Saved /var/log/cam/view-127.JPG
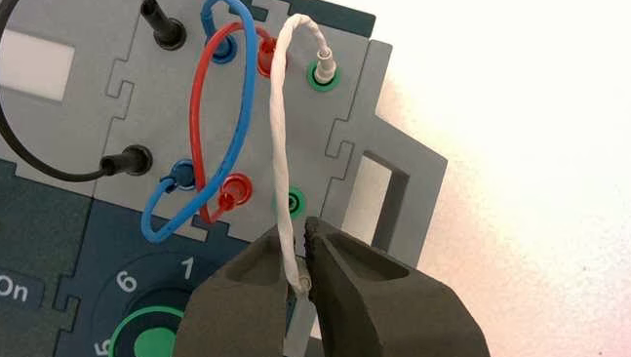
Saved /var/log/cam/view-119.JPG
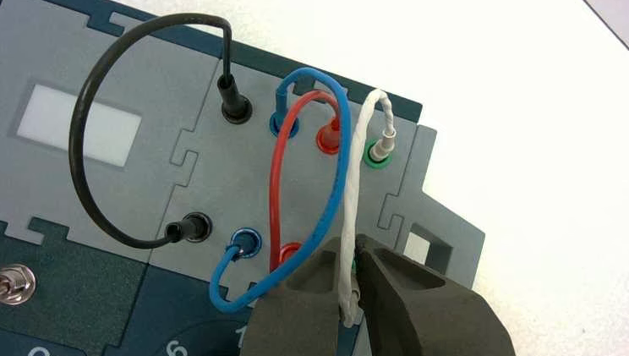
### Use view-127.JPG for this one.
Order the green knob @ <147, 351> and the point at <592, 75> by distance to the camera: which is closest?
the green knob @ <147, 351>

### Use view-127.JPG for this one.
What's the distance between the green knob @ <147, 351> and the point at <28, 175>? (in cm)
9 centimetres

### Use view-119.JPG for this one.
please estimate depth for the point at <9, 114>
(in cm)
16 centimetres

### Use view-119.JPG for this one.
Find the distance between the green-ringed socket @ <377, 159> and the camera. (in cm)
16 centimetres

